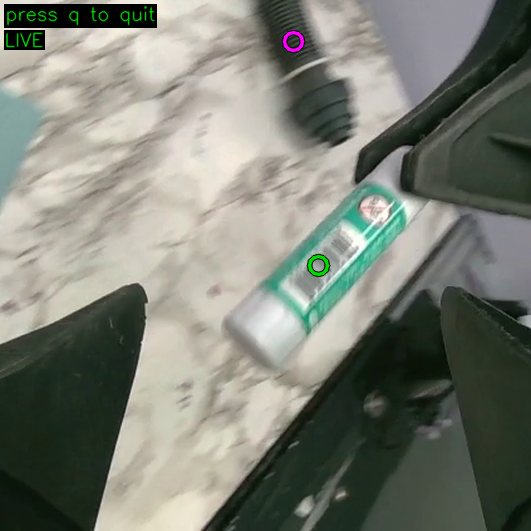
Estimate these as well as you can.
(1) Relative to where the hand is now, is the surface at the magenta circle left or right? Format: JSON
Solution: {"answer": "left"}
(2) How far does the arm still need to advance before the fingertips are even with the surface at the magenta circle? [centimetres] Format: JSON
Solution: {"answer_cm": 39.1}
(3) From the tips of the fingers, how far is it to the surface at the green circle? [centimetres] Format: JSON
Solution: {"answer_cm": 1.9}
